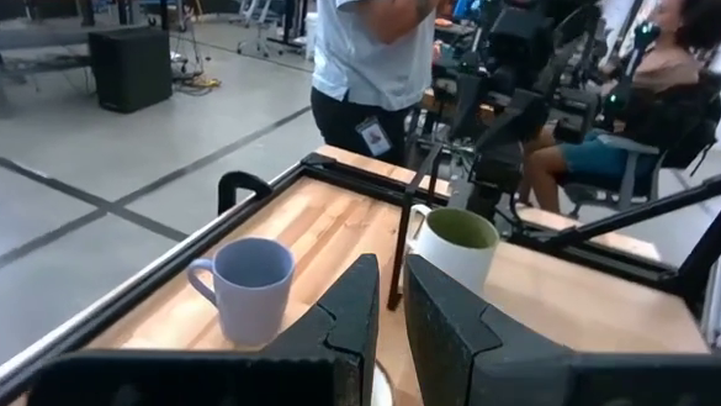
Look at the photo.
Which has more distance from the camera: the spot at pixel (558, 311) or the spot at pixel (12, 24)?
the spot at pixel (12, 24)
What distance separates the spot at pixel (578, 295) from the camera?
0.57 m
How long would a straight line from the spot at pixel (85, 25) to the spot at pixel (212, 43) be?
2.23 m
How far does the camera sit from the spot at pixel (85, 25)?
3.30 m
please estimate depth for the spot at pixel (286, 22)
6.07 m
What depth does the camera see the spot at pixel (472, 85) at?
0.44 m
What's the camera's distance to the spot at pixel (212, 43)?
5.41 m
